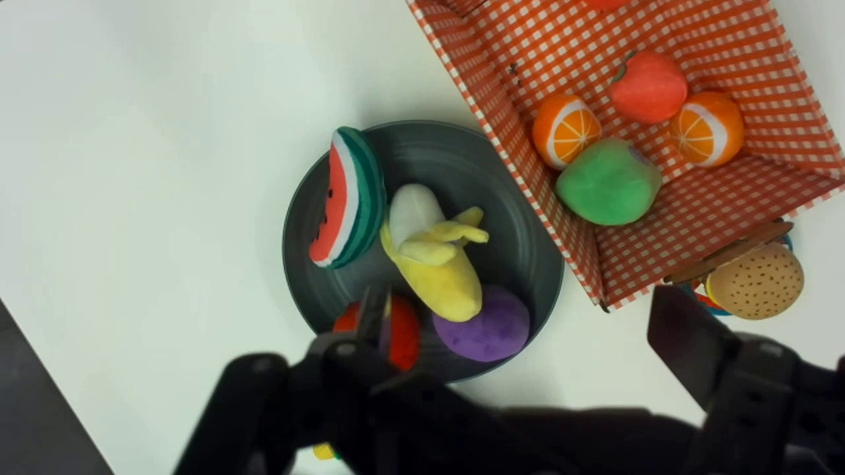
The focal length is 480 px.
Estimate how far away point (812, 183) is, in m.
0.328
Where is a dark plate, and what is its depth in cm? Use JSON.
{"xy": [517, 224], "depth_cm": 43.4}
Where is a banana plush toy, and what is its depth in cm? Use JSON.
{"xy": [436, 264], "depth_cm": 36.0}
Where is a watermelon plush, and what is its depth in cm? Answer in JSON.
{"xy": [360, 198], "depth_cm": 37.7}
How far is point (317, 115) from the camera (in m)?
0.442
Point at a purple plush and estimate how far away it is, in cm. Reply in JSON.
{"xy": [488, 330], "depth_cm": 40.9}
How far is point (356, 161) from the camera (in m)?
0.374
